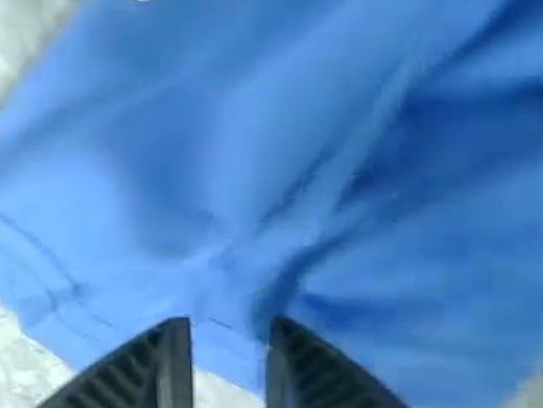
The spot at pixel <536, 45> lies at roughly 15.1 cm from the camera.
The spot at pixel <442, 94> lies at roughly 15.6 cm from the camera.
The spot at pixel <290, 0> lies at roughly 15.6 cm from the camera.
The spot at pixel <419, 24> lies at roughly 15.4 cm from the camera.
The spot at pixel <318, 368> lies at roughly 11.5 cm from the camera.
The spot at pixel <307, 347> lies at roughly 12.2 cm from the camera.
